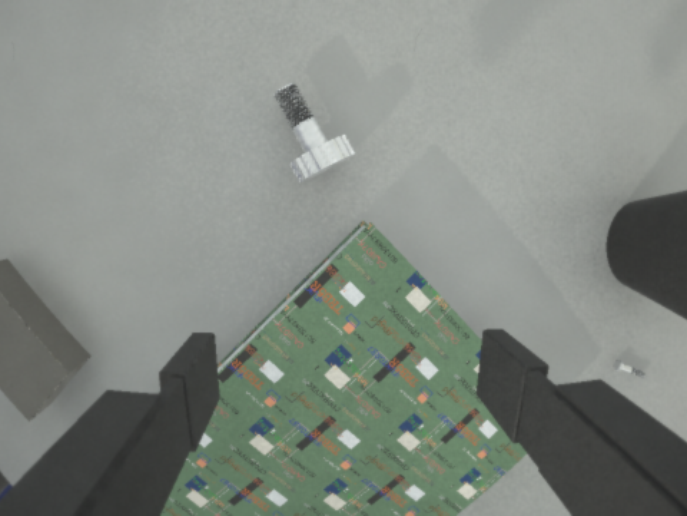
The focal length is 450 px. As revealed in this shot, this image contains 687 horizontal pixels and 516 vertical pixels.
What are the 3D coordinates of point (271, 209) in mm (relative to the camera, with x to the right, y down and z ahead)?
(-35, -23, 212)

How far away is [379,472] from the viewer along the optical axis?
0.207m

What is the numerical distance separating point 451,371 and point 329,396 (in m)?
0.058

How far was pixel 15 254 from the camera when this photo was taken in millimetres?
202

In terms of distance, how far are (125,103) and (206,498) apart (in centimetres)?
20.6

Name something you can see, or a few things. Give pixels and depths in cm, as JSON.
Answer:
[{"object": "book", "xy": [349, 402], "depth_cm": 20.1}, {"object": "cup", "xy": [673, 251], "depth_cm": 16.6}, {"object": "block", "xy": [16, 337], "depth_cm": 18.1}, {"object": "bolt", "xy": [311, 136], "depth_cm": 19.0}]

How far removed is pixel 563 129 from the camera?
22.1 centimetres

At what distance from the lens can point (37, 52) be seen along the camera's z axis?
190 mm

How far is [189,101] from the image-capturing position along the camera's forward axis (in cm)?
20.2

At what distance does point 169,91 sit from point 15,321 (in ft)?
0.460

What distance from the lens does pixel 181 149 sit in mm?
205

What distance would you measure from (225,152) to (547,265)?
178mm

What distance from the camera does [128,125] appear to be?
0.659ft

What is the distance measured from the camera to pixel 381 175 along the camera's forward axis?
215 mm

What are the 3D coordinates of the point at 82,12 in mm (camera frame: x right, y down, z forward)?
(-141, -135, 190)
